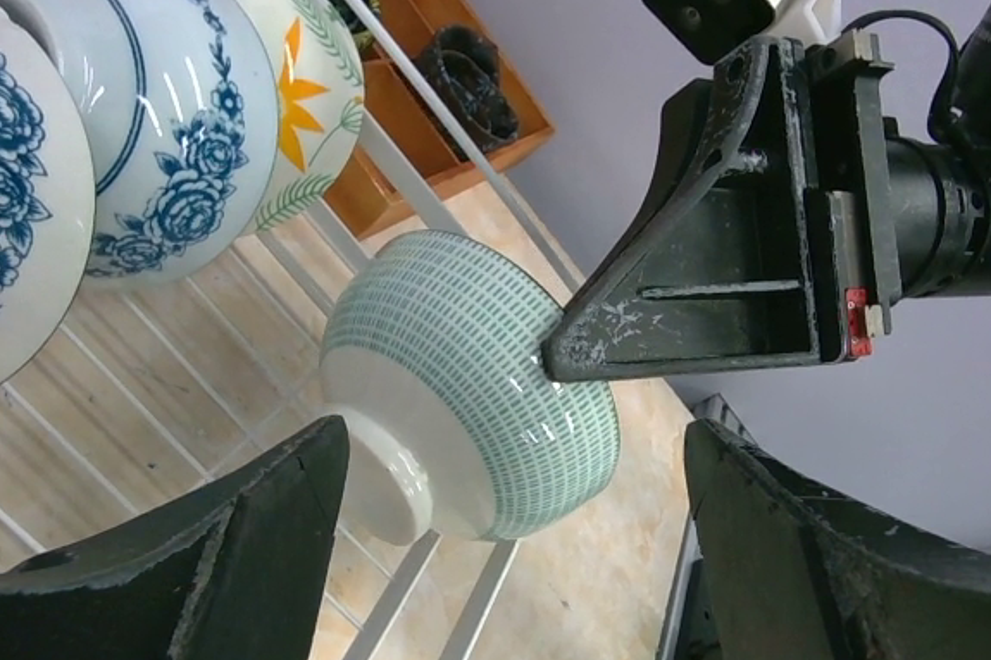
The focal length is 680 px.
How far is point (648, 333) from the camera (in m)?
0.195
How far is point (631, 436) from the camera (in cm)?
54.9
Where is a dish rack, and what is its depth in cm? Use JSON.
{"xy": [155, 390], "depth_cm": 28.9}
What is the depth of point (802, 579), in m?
0.086
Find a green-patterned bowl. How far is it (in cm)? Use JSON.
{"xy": [471, 447], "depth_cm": 18.7}
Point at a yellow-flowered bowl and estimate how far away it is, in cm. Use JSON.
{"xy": [305, 37], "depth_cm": 24.7}
